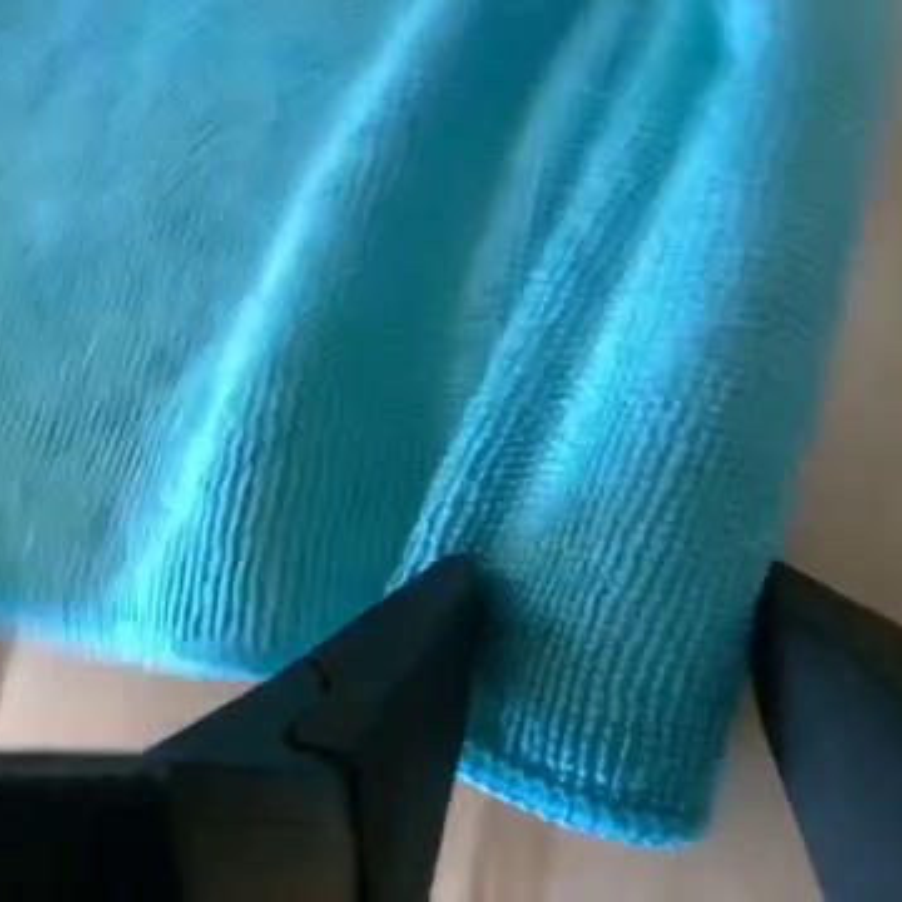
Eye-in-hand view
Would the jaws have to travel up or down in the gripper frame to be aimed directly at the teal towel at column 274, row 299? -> It's up.
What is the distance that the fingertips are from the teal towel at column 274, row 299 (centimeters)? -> 6.8 centimeters away.
